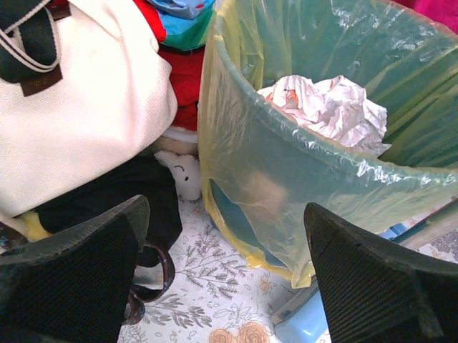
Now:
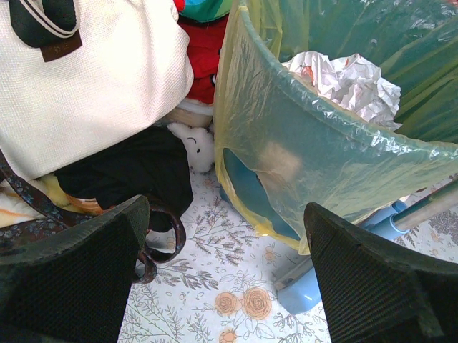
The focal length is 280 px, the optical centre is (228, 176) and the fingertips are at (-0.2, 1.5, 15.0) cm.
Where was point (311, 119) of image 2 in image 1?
[293, 150]
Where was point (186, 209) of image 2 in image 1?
[175, 241]
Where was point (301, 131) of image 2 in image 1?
[283, 161]
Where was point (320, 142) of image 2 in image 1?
[303, 173]
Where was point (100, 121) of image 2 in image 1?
[82, 154]
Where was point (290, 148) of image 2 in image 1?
[273, 180]
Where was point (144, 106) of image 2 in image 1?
[127, 137]
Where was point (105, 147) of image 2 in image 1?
[88, 180]
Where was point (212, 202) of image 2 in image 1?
[202, 231]
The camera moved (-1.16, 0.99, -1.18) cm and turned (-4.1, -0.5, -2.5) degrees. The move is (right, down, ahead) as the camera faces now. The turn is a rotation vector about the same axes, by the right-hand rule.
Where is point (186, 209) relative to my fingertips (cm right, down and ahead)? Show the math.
In image 1: (175, 241)
Lens distortion: small
With the camera's turn undone = (175, 241) rotated by (4.1, 0.5, 2.5) degrees = (176, 218)
Parallax in x = 176 - 186 = -10 px
Pixels from centre = 176 - 228 = -52 px
Depth = (focal length · move right - pixels from centre · move ahead) / parallax = (280 · (-1.16) - (-52) · (-1.18)) / (-10) = (-324.8 - 61.36) / (-10) = -386.16 / (-10) = 38.6 cm
Right of the camera = (x - centre x) · depth / focal length = (186 - 228) · 38.6 / 280 = -5.8 cm
Down from the camera = (y - centre y) · depth / focal length = (209 - 176) · 38.6 / 280 = 4.5 cm
From the fingertips = (right, down, depth) - fingertips = (-5.8, 4.5, 38.6) - (-0.2, 1.5, 15.0) = (-5.6, 3.0, 23.6) cm
Between the fingers? no
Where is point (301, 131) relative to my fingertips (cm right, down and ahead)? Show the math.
In image 1: (283, 161)
Lens distortion: small
With the camera's turn undone = (283, 161) rotated by (4.1, 0.5, 2.5) degrees = (287, 143)
Parallax in x = 287 - 301 = -14 px
Pixels from centre = 287 - 228 = 59 px
Depth = (focal length · move right - pixels from centre · move ahead) / parallax = (280 · (-1.16) - 59 · (-1.18)) / (-14) = (-324.8 - (-69.62)) / (-14) = -255.18 / (-14) = 18.2 cm
Right of the camera = (x - centre x) · depth / focal length = (301 - 228) · 18.2 / 280 = 4.7 cm
Down from the camera = (y - centre y) · depth / focal length = (131 - 176) · 18.2 / 280 = -2.9 cm
From the fingertips = (right, down, depth) - fingertips = (4.7, -2.9, 18.2) - (-0.2, 1.5, 15.0) = (4.9, -4.4, 3.2) cm
Between the fingers? no
